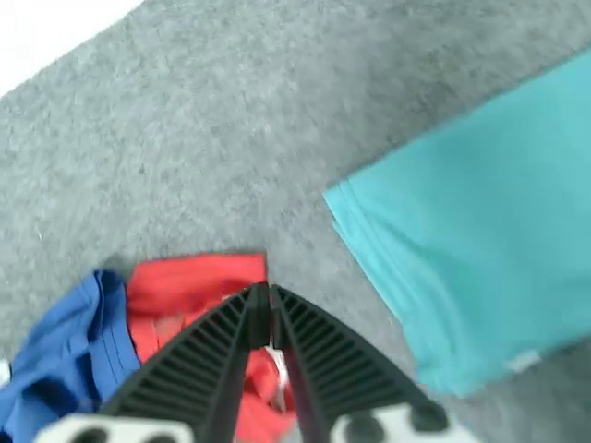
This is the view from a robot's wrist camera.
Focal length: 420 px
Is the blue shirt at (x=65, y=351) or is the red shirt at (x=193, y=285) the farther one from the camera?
The red shirt.
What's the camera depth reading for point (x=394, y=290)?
269 mm.
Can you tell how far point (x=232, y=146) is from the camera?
306 mm.
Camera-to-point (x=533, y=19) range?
256 mm.
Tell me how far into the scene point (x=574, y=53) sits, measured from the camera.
249 mm.
